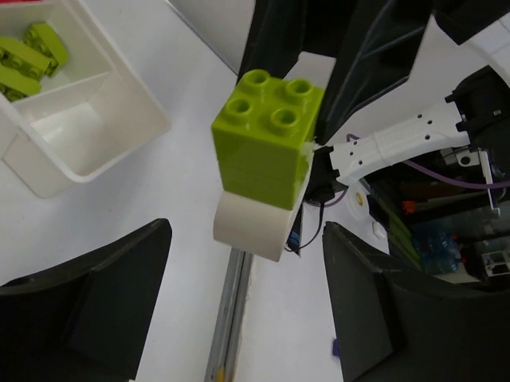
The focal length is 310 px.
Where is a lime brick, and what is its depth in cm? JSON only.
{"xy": [264, 125], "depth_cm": 10.3}
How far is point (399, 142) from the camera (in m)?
0.477
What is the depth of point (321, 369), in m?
0.566
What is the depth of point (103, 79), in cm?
35.7
